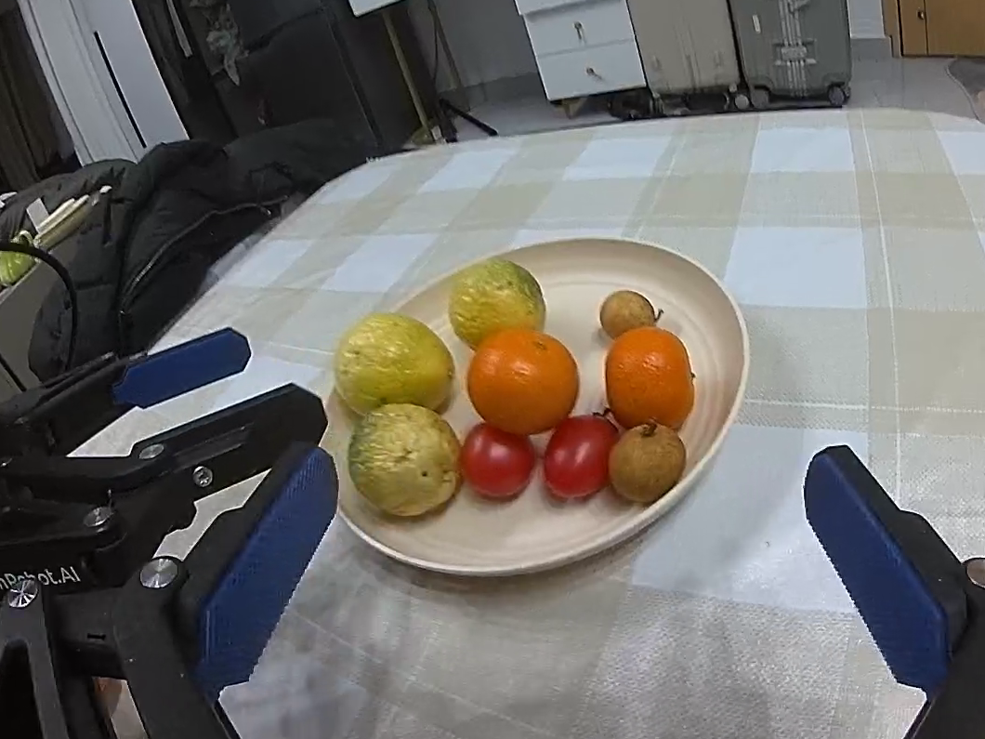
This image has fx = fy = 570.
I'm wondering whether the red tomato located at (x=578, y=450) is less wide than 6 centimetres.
yes
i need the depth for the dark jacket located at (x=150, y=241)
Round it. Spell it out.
sixty-eight centimetres
